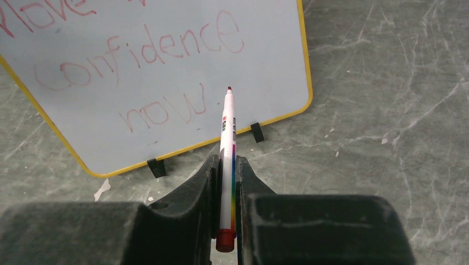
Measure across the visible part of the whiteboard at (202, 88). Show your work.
Real size ≈ 36.7 cm
Opposite edges: (21, 88), (311, 88)
Apparent size = 311 - 21 = 290 px
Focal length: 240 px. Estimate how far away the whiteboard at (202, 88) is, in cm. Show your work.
Distance = focal length × real size / apparent size = 240 × 36.7 / 290 = 30.4 cm
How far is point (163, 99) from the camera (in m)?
0.316
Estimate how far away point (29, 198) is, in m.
0.381
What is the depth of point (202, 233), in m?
0.082
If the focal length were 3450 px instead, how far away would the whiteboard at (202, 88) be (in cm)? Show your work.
Distance = focal length × real size / apparent size = 3450 × 36.7 / 290 = 436.6 cm
